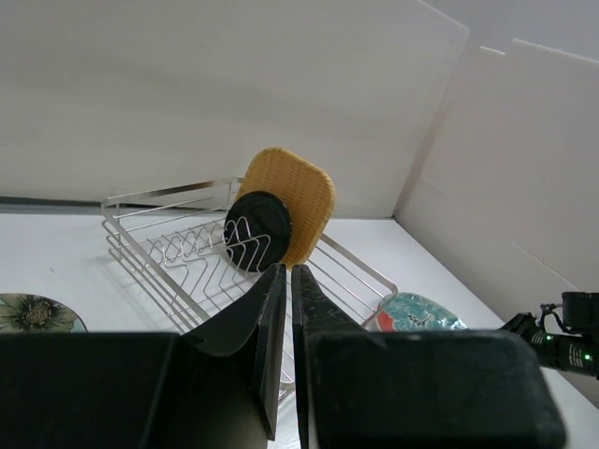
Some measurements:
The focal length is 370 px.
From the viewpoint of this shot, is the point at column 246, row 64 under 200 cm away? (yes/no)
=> yes
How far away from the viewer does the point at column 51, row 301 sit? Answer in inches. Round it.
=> 19 in
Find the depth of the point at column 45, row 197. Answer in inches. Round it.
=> 27 in
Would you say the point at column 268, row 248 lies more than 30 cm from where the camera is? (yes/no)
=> yes
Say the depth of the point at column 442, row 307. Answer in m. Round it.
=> 0.76 m
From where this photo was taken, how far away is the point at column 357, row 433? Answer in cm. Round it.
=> 3 cm
